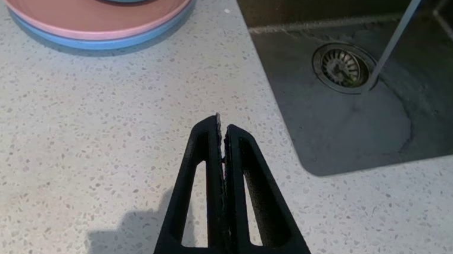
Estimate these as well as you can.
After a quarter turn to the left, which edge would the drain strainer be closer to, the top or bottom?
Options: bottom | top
top
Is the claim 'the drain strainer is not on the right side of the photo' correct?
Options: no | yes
no
